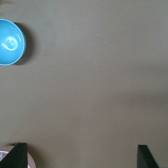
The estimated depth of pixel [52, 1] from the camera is 0.581m.
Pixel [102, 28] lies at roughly 0.579m from the camera.
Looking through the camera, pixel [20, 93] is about 0.653m away.
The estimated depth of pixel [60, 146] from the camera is 0.675m.
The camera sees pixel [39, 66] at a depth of 0.626m.
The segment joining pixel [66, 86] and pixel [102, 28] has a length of 0.219m.
